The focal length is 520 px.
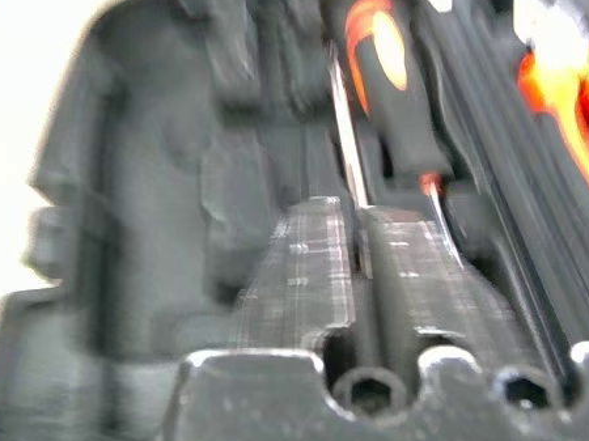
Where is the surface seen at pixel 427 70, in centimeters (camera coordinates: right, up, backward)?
(4.4, 5.1, -17.0)

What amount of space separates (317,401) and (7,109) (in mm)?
210

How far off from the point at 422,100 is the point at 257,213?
0.07 meters

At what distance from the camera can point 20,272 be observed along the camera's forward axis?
0.17 metres

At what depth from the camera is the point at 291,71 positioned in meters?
0.18

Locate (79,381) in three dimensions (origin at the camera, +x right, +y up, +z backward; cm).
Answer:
(-5.3, -4.0, -13.0)

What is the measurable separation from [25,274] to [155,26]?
0.319 ft

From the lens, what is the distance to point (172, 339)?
131 mm

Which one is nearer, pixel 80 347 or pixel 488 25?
pixel 80 347

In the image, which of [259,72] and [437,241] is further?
[259,72]

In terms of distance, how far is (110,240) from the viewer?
0.15 meters

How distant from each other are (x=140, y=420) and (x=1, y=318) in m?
0.05

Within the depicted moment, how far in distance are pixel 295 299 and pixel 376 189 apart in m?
0.09

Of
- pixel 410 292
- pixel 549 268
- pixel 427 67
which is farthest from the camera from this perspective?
pixel 427 67

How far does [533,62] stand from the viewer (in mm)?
171

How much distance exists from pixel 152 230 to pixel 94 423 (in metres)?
0.05

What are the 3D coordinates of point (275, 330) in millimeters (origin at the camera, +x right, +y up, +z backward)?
(-2, -13, -64)

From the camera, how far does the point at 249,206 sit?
0.14 meters

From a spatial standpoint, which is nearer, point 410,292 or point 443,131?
point 410,292

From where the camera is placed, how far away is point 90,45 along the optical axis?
0.17m

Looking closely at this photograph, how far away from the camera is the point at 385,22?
0.17 metres

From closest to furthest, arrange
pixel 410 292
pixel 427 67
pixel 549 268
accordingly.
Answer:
pixel 410 292
pixel 549 268
pixel 427 67

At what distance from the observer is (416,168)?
0.490 ft
